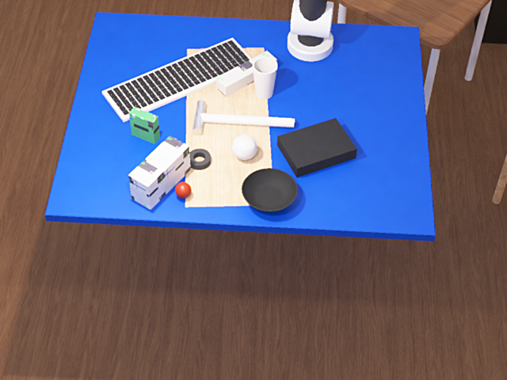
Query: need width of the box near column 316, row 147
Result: About 0.18 m, judging by the image.
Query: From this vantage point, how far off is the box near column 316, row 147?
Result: It's about 2.54 m away.
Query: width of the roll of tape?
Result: That'd be about 0.05 m.
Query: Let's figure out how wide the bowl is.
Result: Maybe 0.14 m.
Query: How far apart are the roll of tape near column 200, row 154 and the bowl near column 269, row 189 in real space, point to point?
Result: Roughly 0.22 m.
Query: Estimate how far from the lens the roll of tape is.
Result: Around 2.56 m.
